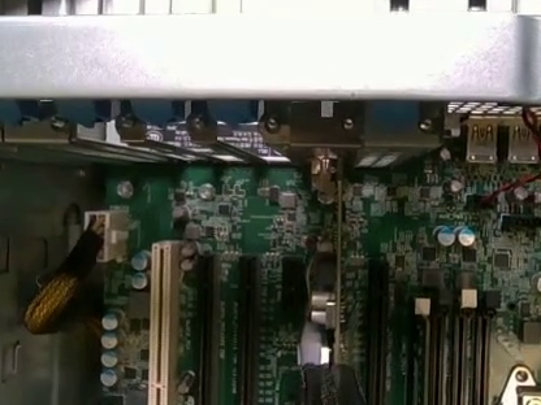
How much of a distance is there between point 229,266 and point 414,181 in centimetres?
9.9

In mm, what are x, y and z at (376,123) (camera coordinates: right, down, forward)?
(28, -21, 134)

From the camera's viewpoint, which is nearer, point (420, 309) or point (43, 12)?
point (420, 309)

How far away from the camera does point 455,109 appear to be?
201 millimetres

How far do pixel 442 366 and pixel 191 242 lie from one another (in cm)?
13.3

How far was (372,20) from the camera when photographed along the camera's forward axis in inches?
3.69

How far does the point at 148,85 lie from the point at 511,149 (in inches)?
7.00

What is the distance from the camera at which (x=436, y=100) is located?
95 millimetres

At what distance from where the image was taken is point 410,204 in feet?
0.80

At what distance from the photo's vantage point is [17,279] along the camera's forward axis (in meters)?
0.21

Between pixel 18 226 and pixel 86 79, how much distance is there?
0.13 meters

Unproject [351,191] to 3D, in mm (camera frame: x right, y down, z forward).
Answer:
(39, -5, 246)

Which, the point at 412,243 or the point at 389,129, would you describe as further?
the point at 412,243

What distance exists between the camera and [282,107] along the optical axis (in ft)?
0.46

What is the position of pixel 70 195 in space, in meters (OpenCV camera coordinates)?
(-0.093, -0.003, 0.243)

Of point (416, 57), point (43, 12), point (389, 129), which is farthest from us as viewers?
point (43, 12)

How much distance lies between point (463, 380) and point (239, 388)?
0.11 m

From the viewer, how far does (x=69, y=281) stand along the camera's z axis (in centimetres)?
19.5

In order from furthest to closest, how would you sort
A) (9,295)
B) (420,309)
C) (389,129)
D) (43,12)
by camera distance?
1. (43,12)
2. (420,309)
3. (9,295)
4. (389,129)

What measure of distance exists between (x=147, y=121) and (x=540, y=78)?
9.3 cm

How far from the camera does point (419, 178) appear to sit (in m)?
0.24

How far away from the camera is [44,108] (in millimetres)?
145

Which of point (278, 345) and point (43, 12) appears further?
point (43, 12)
